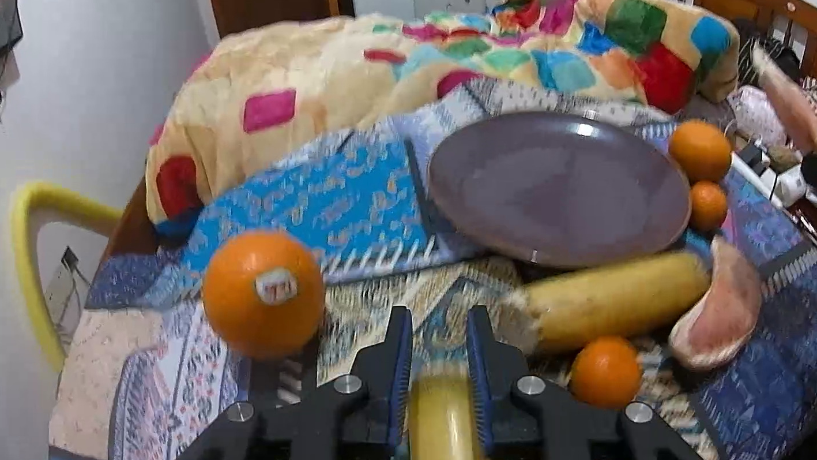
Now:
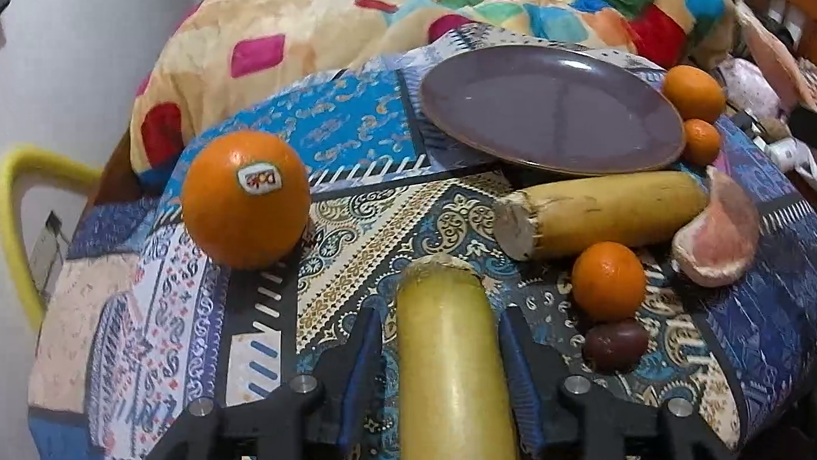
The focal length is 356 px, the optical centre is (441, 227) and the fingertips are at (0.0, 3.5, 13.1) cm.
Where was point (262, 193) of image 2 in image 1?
[279, 303]
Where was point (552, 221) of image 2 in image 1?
[553, 323]
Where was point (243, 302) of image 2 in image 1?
[265, 388]
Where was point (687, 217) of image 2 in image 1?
[686, 305]
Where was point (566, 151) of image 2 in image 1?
[572, 233]
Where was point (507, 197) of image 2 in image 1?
[510, 297]
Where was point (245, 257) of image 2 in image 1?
[267, 353]
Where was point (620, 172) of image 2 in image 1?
[622, 260]
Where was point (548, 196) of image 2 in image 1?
[550, 296]
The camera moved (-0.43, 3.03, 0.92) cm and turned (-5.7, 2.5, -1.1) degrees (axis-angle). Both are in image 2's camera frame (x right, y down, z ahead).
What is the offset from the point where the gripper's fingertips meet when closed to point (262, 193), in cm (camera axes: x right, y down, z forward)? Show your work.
Match in image 1: (279, 303)
Lens distortion: too large to triangulate
Depth ≈ 13.2 cm
Right of the camera ≈ -7.3 cm
Down from the camera ≈ -1.4 cm
From the fingertips = (right, down, depth) - fingertips = (-7.3, -1.4, 13.2) - (0.0, 3.5, 13.1) = (-7.3, -4.9, 0.1) cm
Is that point where the fingertips would close? no
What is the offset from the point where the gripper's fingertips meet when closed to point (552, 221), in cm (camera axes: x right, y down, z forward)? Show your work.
Match in image 1: (553, 323)
Lens distortion: too large to triangulate
Depth ≈ 14.0 cm
Right of the camera = (x - centre x) * depth / focal length = (552 - 441) * 14.0 / 356 = 4.4 cm
Down from the camera = (y - centre y) * depth / focal length = (221 - 227) * 14.0 / 356 = -0.2 cm
From the fingertips = (right, down, depth) - fingertips = (4.4, -0.2, 14.0) - (0.0, 3.5, 13.1) = (4.4, -3.7, 0.9) cm
Is that point where the fingertips would close? no
